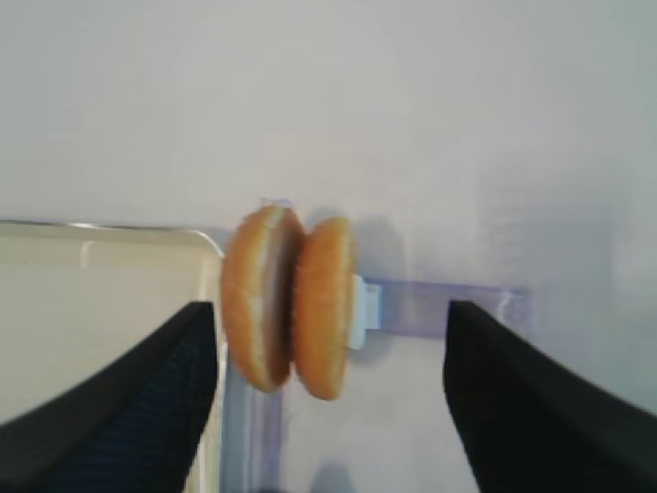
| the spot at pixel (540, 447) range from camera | 7 centimetres |
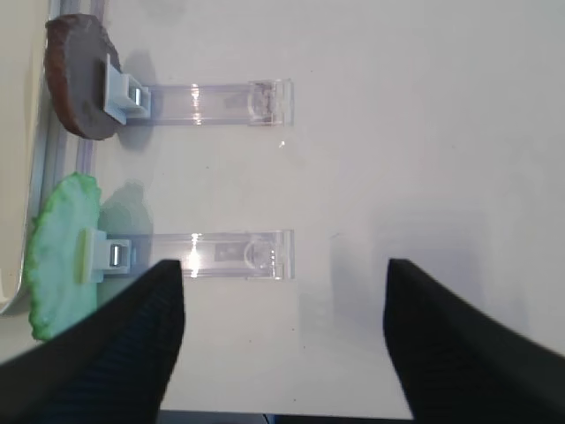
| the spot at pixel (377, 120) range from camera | 36 centimetres |
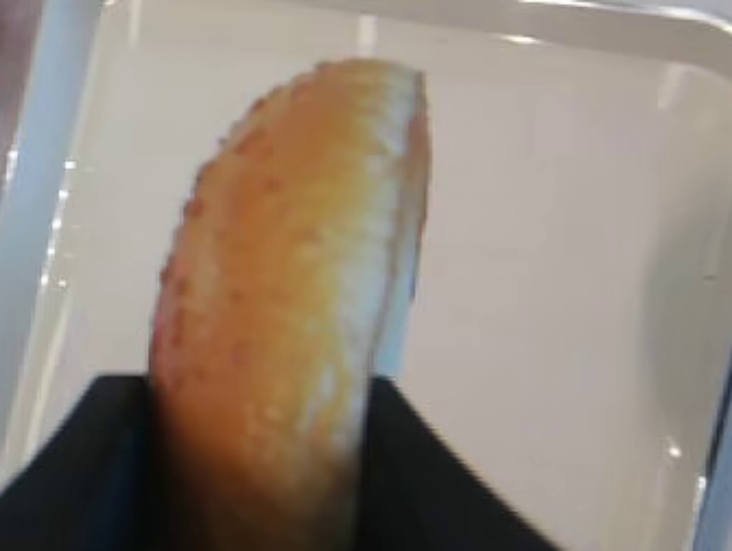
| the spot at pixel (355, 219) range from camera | 11 centimetres |
